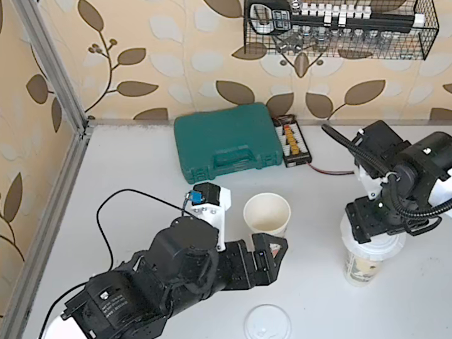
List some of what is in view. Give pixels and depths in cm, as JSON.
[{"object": "clear plastic lid", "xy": [267, 327], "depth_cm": 87.7}, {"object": "black screwdriver bit box", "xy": [288, 122], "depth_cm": 122.5}, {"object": "black handled scissors", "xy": [270, 13], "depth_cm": 85.2}]
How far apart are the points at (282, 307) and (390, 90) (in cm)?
62.7
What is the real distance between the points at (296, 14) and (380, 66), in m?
0.376
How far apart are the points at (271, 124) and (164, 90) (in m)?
0.293
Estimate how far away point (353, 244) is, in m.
0.808
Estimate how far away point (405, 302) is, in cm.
92.3
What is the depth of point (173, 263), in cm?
49.0
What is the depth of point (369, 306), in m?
0.931
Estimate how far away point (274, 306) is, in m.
0.910
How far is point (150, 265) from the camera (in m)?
0.508
